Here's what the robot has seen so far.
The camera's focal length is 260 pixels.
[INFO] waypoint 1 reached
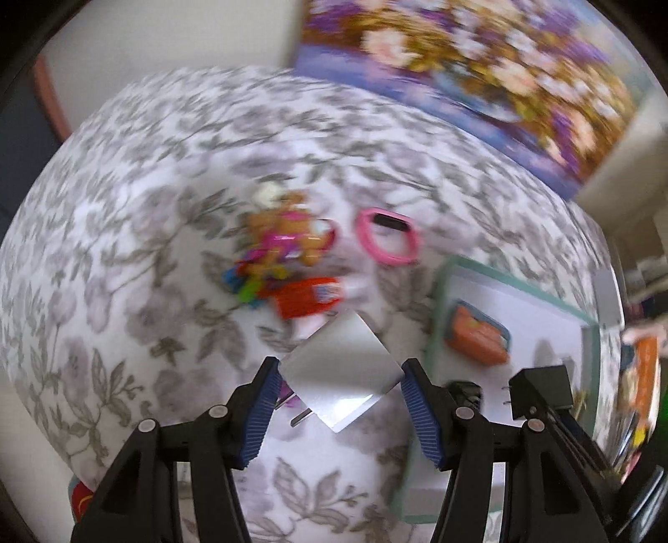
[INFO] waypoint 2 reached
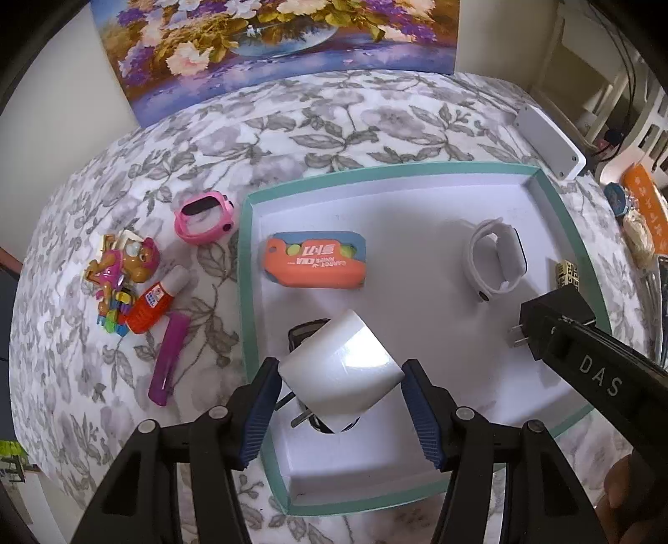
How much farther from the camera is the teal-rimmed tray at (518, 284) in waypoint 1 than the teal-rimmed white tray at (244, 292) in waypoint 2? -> 54mm
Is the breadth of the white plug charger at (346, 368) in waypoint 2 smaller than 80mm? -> yes
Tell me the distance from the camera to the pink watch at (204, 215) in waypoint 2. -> 216mm
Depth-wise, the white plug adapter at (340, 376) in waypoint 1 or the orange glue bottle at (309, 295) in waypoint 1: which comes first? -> the white plug adapter
